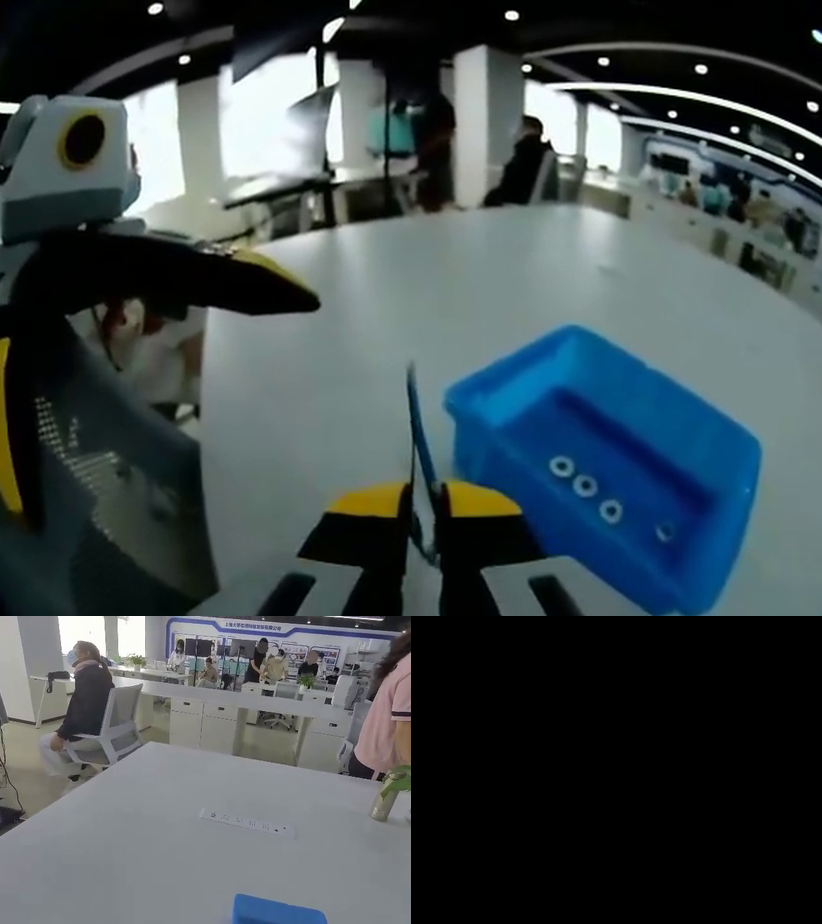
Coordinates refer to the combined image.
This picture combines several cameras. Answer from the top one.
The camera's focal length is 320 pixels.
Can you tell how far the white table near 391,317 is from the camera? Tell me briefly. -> Maybe 33.3 cm.
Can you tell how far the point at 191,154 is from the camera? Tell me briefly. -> About 284.6 cm.
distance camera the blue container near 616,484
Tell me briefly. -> 14.2 cm, roughly.
